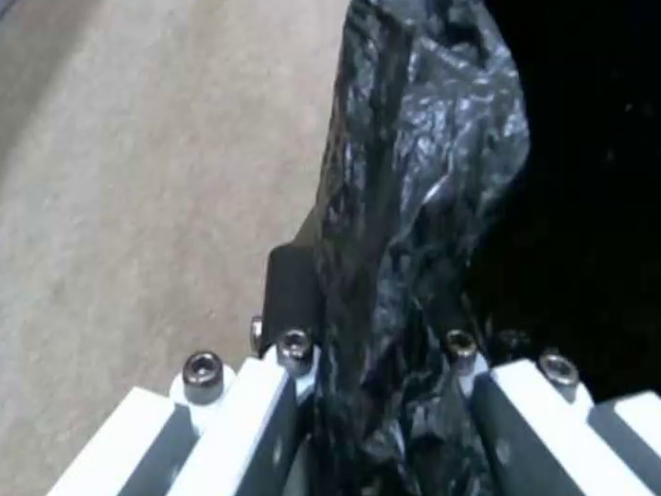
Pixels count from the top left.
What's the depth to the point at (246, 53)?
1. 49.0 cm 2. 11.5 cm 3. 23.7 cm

1

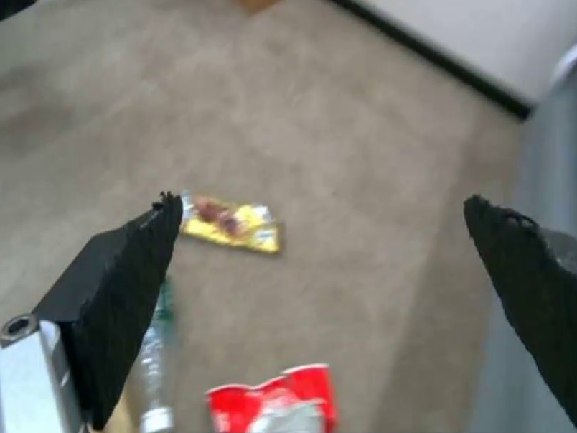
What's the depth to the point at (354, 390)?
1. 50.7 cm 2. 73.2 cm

1

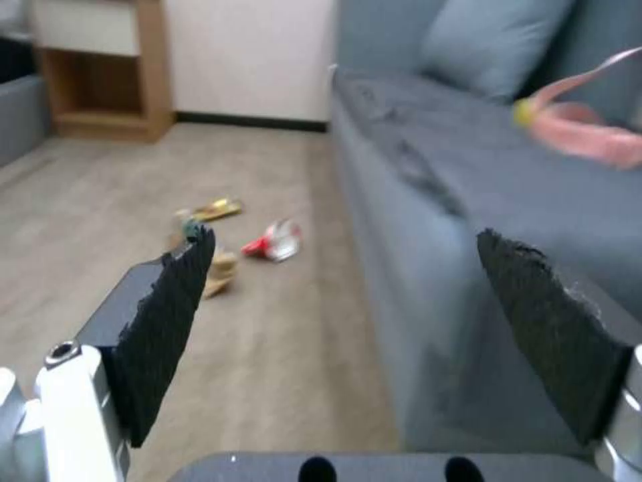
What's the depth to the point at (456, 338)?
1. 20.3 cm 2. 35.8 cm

2

